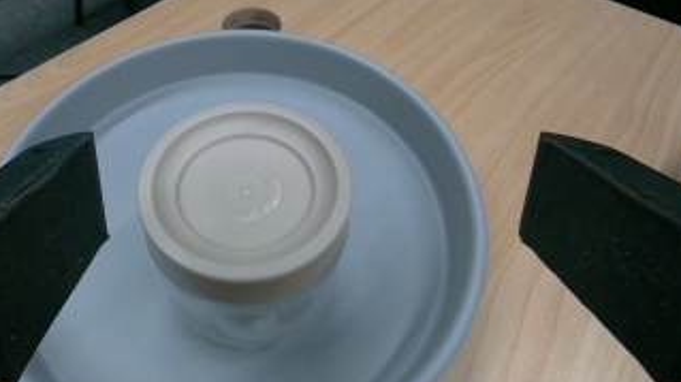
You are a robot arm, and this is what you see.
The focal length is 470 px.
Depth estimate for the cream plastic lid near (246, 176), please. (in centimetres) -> The estimated depth of the cream plastic lid near (246, 176) from the camera is 17.6 cm.
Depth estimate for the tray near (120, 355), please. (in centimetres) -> The estimated depth of the tray near (120, 355) from the camera is 21.5 cm.
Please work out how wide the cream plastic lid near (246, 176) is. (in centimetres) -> The real-world width of the cream plastic lid near (246, 176) is close to 7.3 cm.
